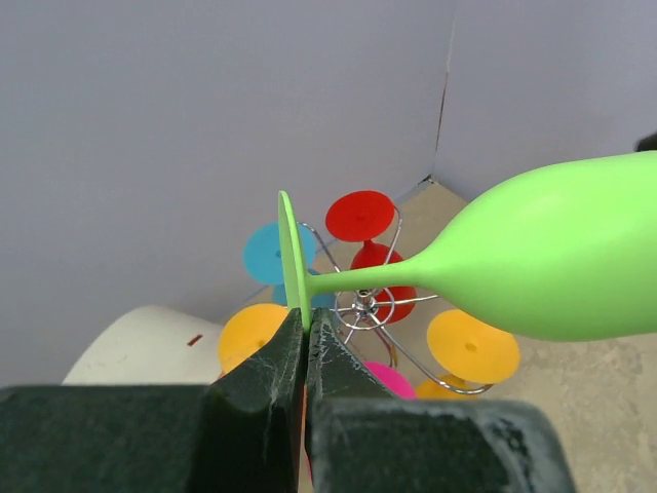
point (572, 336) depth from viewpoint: 15.2 centimeters.
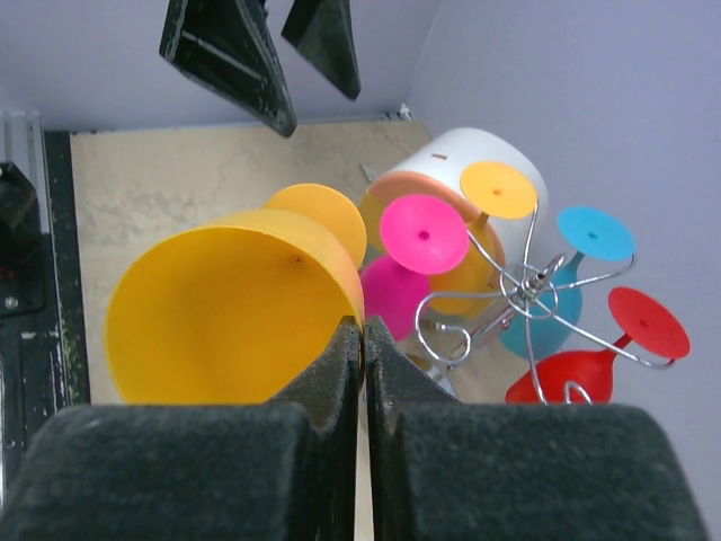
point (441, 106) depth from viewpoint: 95.4 centimeters.
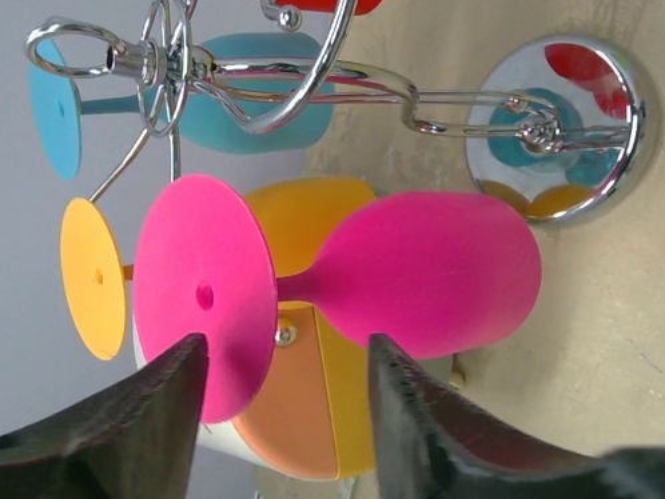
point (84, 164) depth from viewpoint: 51.9 centimeters.
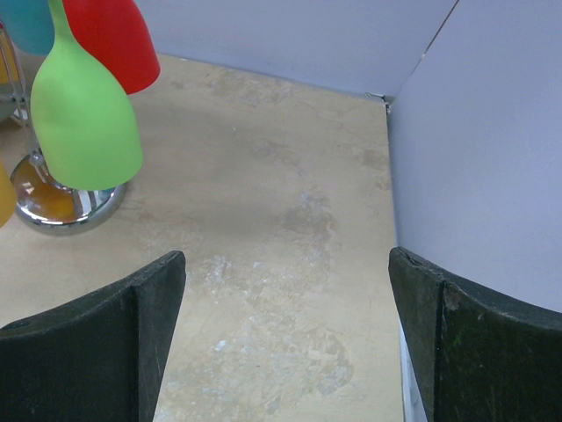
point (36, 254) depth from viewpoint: 44.5 centimeters.
